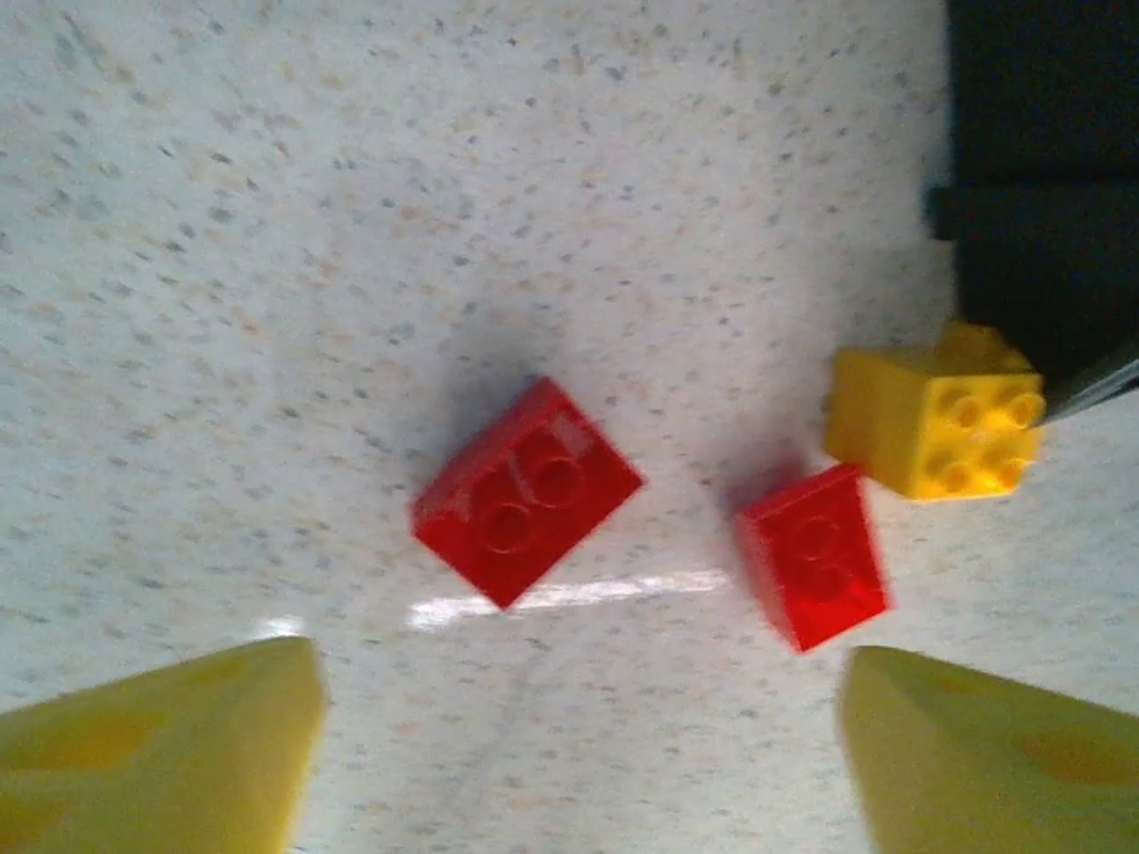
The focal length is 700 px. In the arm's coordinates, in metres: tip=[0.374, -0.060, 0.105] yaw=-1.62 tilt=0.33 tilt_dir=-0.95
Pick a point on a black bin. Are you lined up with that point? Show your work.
Black bin: at (1050, 161)
Going straight down, the gripper lands at: (498, 490)
Error right in the image ≈ 0.130 m
Error up in the image ≈ 0.073 m
Image right, in the arm's axes = (cos(yaw), sin(yaw)) = (cos(-1.62), sin(-1.62)) = (-0.049, -0.999)
Image up, in the arm's axes = (-sin(yaw), cos(yaw)) = (0.999, -0.049)
Move = error right × image right + error up × image up = 0.130 × (-0.049, -0.999) + 0.073 × (0.999, -0.049) = (0.067, -0.133) m
Target = tip + move = (0.374, -0.060) + (0.067, -0.133) = (0.441, -0.193) m
Distance to move = √(0.067² + (-0.133)²) = 0.149 m
Lined up (within 0.02 m)? 0.149 ≥ 0.02, so no
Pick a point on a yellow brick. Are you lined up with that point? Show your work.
Yellow brick: at (937, 422)
Going straight down, the gripper lands at: (498, 490)
Error right in the image ≈ 0.101 m
Error up in the image ≈ 0.014 m
Image right, in the arm's axes = (cos(yaw), sin(yaw)) = (cos(-1.62), sin(-1.62)) = (-0.049, -0.999)
Image up, in the arm's axes = (-sin(yaw), cos(yaw)) = (0.999, -0.049)
Move = error right × image right + error up × image up = 0.101 × (-0.049, -0.999) + 0.014 × (0.999, -0.049) = (0.009, -0.102) m
Target = tip + move = (0.374, -0.060) + (0.009, -0.102) = (0.383, -0.162) m
Distance to move = √(0.009² + (-0.102)²) = 0.102 m
Lined up (within 0.02 m)? 0.102 ≥ 0.02, so no
